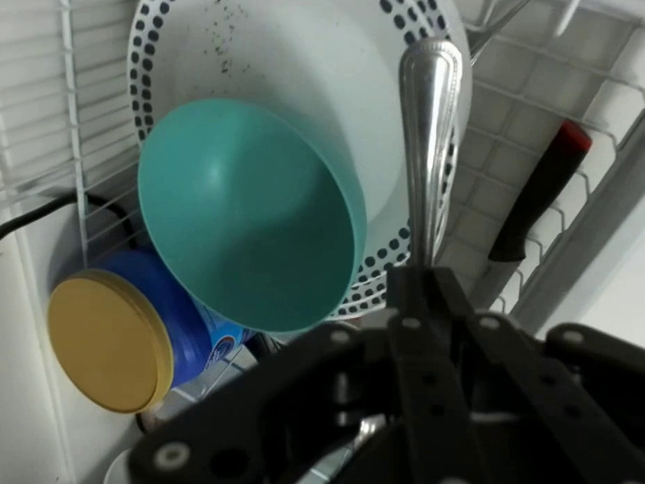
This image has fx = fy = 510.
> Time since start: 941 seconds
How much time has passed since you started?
941 seconds
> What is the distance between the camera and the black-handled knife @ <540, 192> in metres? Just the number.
0.394
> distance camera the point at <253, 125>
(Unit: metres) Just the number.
0.378
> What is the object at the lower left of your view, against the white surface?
It is a blue cylindrical container with a tan lid.
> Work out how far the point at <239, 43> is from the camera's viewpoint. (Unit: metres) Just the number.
0.355
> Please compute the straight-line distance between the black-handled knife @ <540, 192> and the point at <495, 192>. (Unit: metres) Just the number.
0.041
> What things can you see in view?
I can see a teal bowl, white plates with dark dotted rims, a metal utensil, a knife, a blue container with a tan lid, and a white wire rack.
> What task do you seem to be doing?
Handling a metal utensil at a dish rack.
